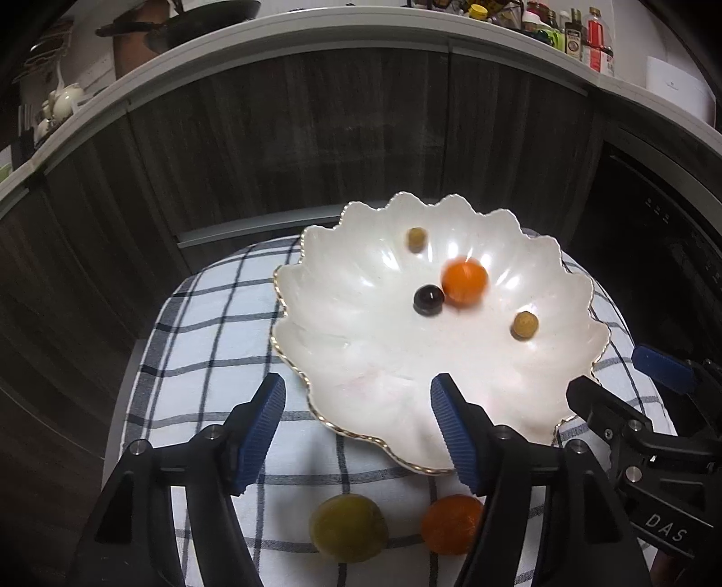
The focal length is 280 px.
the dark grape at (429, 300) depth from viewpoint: 0.248 meters
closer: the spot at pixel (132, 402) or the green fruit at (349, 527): the green fruit at (349, 527)
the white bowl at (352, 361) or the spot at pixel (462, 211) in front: the white bowl at (352, 361)
